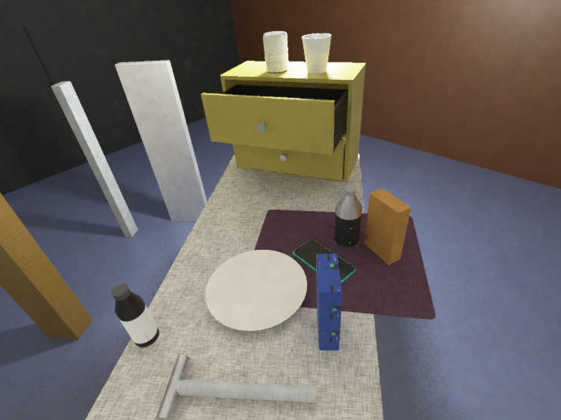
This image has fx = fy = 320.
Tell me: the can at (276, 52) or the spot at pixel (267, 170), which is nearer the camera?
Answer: The can at (276, 52) is closest.
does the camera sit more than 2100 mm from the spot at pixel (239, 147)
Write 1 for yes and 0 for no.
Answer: 0
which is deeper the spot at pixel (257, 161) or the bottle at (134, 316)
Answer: The spot at pixel (257, 161) lies farther out.
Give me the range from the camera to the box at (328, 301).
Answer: That's 541 mm.
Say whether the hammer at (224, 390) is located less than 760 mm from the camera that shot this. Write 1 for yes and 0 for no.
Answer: 1
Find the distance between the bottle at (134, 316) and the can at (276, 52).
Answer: Somewhere around 831 mm.
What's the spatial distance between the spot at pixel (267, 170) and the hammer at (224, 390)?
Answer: Looks like 809 mm.
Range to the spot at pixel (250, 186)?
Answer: I'd estimate 1150 mm.
